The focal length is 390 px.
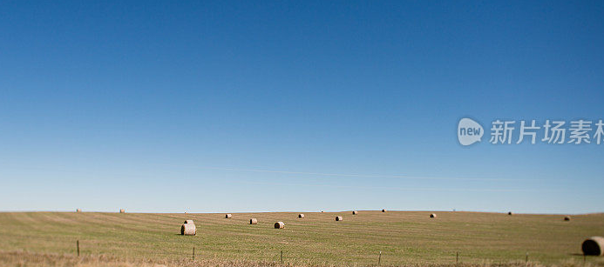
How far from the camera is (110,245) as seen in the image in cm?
2868

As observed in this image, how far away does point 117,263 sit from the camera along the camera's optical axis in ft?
81.3

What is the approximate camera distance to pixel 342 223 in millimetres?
69625

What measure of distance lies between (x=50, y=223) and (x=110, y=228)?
9.15 m

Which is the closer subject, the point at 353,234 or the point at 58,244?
the point at 58,244

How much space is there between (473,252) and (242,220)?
53.1 m

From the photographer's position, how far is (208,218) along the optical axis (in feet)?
255

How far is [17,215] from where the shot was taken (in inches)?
1046

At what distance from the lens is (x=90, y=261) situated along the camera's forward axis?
77.7ft

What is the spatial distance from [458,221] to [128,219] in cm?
4562

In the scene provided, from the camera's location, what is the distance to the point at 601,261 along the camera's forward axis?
18.3 meters

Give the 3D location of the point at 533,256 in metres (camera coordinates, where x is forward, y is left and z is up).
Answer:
(21.78, -12.98, -6.91)

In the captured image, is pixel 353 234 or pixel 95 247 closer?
pixel 95 247

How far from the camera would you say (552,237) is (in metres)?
22.4

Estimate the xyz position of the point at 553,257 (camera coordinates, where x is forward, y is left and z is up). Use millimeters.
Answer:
(20856, -13507, -6709)

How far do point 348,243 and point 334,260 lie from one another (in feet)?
36.6

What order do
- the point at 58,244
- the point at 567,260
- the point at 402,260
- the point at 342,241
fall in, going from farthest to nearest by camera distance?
the point at 342,241, the point at 402,260, the point at 58,244, the point at 567,260

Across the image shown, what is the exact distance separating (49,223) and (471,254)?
3062 centimetres

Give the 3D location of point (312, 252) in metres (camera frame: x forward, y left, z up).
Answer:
(35.92, -0.97, -11.06)

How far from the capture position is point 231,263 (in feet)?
94.3

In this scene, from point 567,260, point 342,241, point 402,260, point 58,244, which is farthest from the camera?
point 342,241

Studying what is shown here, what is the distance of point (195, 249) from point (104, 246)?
28.8ft

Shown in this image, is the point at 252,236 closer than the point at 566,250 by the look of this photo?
No
